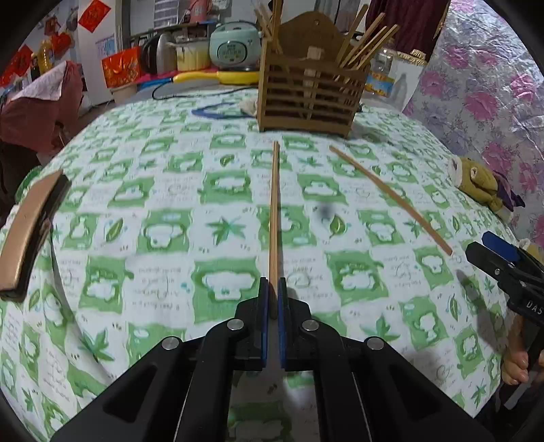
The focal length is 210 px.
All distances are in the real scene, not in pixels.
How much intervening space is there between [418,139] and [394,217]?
365 millimetres

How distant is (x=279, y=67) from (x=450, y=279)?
1.012 feet

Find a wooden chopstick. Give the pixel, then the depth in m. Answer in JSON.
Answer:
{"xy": [274, 211], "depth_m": 0.172}

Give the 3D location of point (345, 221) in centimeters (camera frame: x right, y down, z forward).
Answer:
(6.4, -0.9, 17.7)

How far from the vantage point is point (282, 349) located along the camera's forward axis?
0.067m

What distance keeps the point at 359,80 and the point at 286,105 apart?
0.375 ft

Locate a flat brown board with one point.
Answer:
(30,231)

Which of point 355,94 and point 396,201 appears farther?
point 355,94

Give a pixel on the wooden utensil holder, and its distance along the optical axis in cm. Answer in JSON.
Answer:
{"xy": [306, 98], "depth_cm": 24.2}

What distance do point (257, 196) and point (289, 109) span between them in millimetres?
157

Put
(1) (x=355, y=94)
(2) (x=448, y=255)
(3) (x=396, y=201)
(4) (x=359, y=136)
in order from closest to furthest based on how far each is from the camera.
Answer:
(2) (x=448, y=255) < (3) (x=396, y=201) < (1) (x=355, y=94) < (4) (x=359, y=136)

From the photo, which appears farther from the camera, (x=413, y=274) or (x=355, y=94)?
(x=355, y=94)

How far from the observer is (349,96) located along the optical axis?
0.792 ft

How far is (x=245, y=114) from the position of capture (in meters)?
0.305

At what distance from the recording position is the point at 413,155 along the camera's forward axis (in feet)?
0.991

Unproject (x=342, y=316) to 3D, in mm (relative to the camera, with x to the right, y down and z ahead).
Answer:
(44, 54, 122)

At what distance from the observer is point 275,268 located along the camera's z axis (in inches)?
5.38

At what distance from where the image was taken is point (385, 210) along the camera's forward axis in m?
0.195

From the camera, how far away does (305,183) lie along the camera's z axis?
0.204 meters

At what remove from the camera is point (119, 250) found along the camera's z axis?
5.06 inches
